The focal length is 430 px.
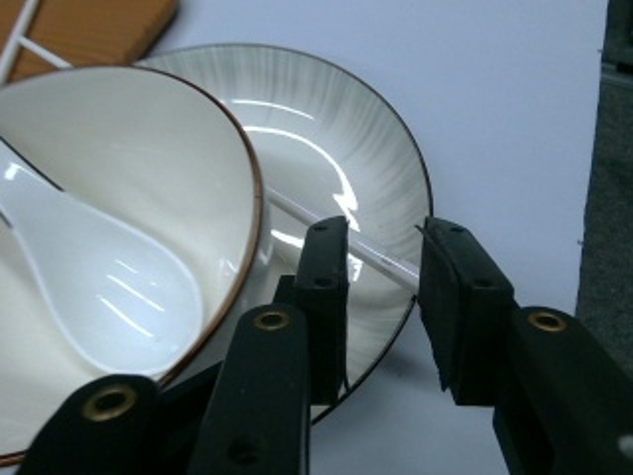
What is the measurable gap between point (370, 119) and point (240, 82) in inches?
2.71

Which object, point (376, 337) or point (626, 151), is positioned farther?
point (626, 151)

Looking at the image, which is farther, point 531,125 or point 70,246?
point 531,125

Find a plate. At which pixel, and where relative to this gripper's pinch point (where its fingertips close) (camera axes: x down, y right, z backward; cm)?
(364, 149), offset (-4.4, 0.4, -7.3)

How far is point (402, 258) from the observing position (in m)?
0.155

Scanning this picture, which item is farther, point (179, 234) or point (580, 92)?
point (580, 92)

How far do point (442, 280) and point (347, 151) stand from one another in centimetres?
11.6

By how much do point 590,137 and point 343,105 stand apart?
121 mm

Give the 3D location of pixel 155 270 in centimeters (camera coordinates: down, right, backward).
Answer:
(1.1, -5.5, -15.1)

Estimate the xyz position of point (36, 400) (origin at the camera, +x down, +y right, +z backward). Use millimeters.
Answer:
(49, -83, -133)

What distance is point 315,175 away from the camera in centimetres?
19.3

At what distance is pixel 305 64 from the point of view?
19.6cm

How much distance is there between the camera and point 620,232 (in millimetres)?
859

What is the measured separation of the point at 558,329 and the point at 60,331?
14.6cm

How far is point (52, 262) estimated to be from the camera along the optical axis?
14.4 cm

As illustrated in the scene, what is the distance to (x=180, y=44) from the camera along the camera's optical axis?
25.3 cm

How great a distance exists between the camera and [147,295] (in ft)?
0.489

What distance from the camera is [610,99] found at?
3.299 feet
